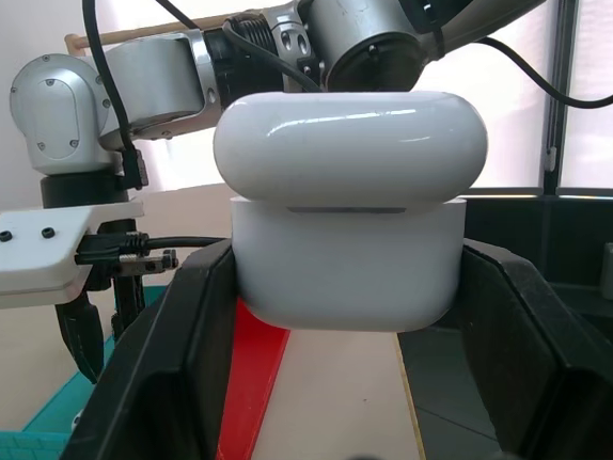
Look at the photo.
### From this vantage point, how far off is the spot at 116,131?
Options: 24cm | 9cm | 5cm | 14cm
24cm

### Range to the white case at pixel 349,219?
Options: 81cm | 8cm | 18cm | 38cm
8cm

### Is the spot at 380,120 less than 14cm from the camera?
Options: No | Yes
Yes

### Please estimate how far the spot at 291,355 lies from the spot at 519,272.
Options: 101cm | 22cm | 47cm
22cm

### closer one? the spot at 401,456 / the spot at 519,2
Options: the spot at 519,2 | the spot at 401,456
the spot at 401,456

